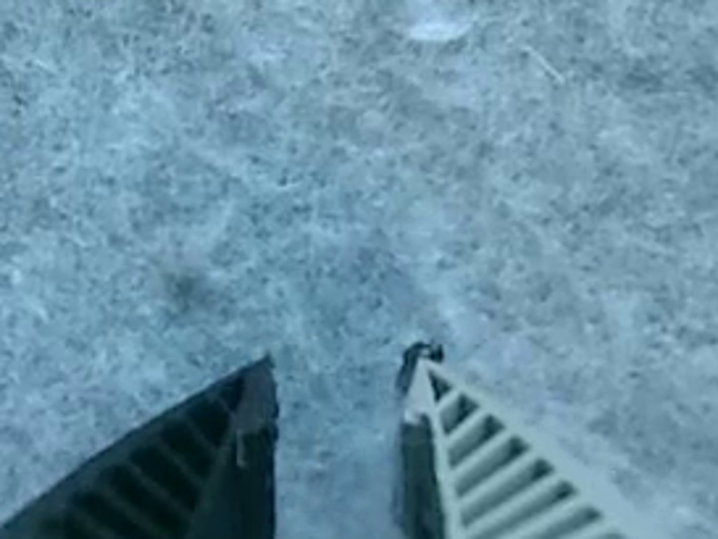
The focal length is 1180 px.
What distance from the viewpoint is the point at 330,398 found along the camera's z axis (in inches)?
5.37

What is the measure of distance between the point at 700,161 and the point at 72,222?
73 millimetres

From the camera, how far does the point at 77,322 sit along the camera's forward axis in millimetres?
140

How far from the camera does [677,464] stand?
132 millimetres

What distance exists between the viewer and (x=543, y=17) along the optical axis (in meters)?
0.137

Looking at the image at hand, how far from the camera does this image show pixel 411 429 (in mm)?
122

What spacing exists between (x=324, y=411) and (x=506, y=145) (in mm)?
37

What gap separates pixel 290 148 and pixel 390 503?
1.66 inches

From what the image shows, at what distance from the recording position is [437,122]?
137mm

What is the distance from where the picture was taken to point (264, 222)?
138 mm

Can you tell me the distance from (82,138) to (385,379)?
0.046 metres

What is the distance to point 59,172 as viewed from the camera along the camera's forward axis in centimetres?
14.2

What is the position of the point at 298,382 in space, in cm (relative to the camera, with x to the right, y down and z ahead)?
(-0.7, 1.3, 13.7)

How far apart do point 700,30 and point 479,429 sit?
0.175 ft

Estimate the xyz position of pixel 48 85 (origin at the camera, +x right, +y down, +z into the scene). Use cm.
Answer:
(-3.8, -2.2, 14.3)

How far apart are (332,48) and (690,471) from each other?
0.062m

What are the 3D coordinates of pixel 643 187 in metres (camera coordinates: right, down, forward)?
(0.032, -0.009, 0.135)

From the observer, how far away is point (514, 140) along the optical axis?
0.136 meters
